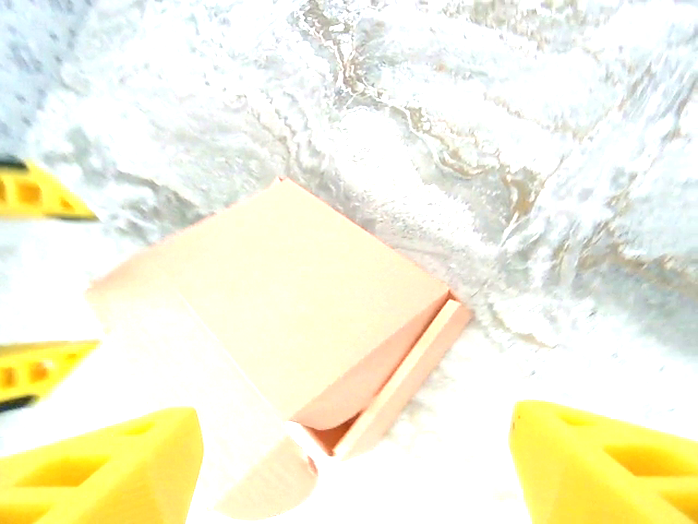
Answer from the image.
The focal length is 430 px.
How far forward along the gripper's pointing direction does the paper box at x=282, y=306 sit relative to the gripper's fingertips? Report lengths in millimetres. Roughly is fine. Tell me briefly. Approx. 110 millimetres.
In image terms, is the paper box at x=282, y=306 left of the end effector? Yes
